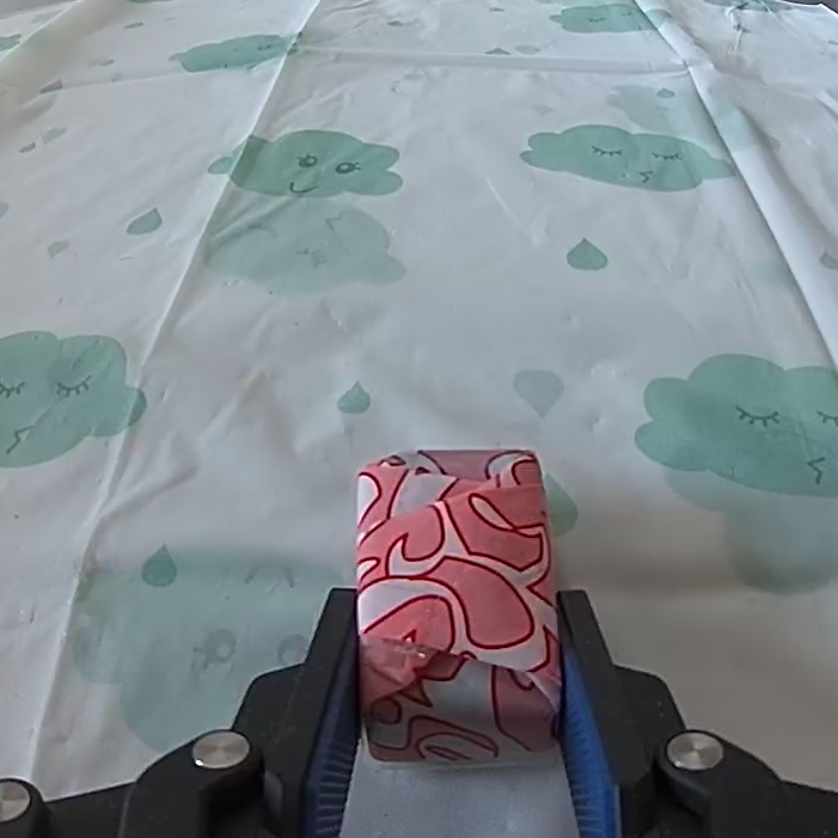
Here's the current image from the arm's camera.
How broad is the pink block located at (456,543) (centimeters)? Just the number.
2.9
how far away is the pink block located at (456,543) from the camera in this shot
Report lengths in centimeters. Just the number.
11.2
